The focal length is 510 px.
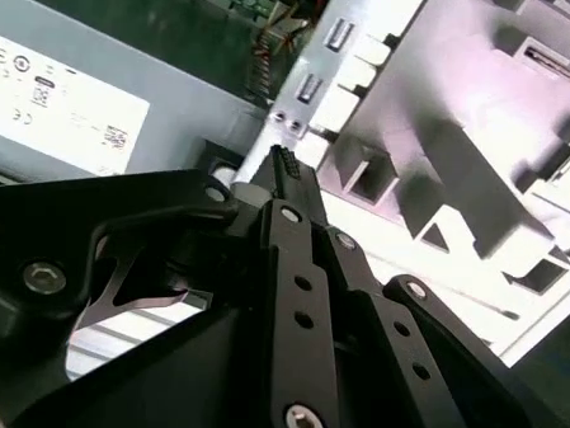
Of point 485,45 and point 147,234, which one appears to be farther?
point 485,45

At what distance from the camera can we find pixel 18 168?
21.8 cm

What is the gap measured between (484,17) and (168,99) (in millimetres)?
238

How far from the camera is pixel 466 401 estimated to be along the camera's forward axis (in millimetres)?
103

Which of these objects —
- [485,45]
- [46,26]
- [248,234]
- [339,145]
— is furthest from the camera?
[339,145]

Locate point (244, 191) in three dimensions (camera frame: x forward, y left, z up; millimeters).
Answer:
(137, 11, 6)

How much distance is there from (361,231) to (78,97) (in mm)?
283

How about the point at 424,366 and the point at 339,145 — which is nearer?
the point at 424,366

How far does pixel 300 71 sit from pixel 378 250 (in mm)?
282

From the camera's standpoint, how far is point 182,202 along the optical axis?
10.7cm

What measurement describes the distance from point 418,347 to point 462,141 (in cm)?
28.9

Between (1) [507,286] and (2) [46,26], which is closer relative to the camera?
(2) [46,26]

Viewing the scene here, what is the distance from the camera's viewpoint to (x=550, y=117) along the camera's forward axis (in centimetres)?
37.7

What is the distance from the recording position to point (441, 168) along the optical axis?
36.2 cm

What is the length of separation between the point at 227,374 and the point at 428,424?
0.101ft

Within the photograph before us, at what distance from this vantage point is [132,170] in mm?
221

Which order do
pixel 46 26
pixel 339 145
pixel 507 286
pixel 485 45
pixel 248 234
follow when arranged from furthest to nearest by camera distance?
pixel 507 286 > pixel 339 145 > pixel 485 45 > pixel 46 26 > pixel 248 234

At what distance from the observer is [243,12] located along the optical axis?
328 millimetres

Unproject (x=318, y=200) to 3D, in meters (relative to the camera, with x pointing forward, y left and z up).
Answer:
(0.147, -0.009, 0.004)

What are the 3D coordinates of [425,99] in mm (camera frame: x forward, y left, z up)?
(367, -100, 82)

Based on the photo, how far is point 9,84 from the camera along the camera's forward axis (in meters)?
0.199

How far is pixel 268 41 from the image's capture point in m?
0.290
